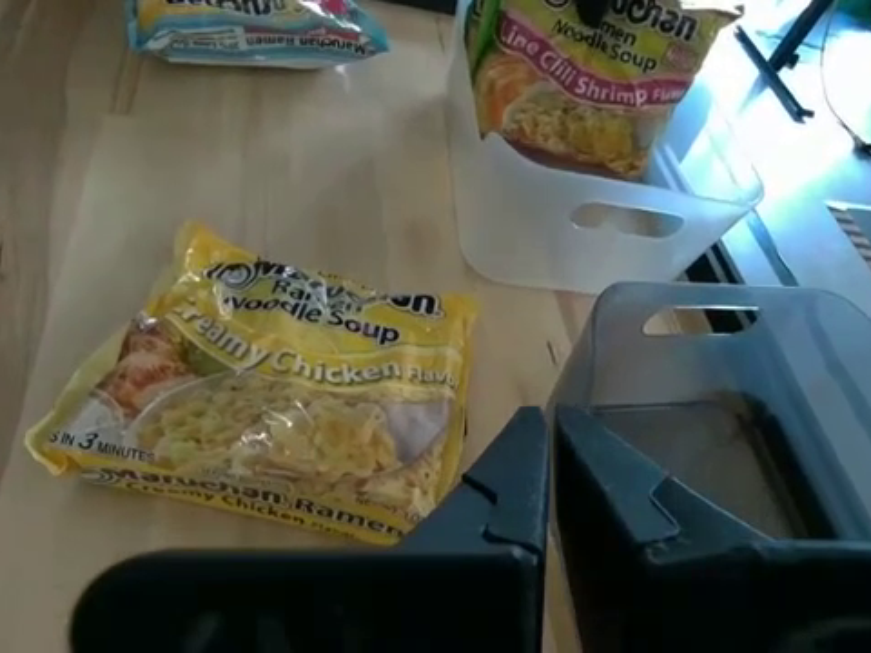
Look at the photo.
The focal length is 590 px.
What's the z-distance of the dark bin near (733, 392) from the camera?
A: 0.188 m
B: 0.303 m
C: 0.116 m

B

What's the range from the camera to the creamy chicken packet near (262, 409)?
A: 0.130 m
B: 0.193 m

B

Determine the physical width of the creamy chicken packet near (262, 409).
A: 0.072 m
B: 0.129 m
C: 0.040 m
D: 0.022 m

B

